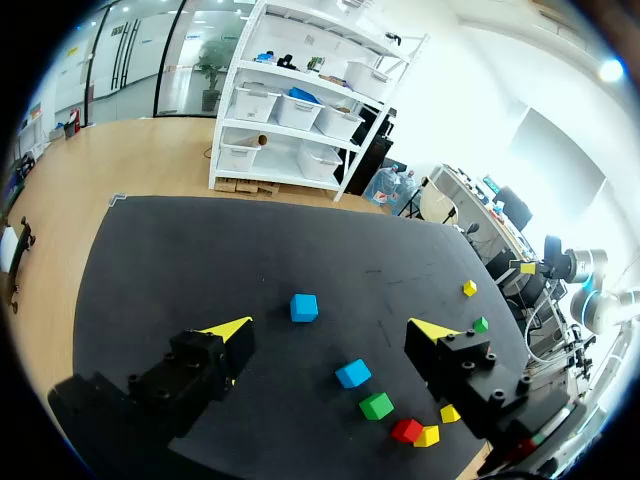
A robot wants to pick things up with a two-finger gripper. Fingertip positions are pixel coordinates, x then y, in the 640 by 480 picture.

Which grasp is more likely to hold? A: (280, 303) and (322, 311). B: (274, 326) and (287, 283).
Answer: A

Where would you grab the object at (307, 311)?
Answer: [[277, 293], [327, 325]]

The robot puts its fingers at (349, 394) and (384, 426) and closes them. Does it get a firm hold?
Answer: Yes

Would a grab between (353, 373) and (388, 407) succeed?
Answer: No

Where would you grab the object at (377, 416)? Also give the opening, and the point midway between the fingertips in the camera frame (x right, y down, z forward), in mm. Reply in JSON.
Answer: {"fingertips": [[362, 385], [385, 424]], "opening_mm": 75, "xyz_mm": [63, 225, 226]}

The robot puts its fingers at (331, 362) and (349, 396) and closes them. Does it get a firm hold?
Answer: Yes

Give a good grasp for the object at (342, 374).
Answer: [[327, 386], [366, 360]]

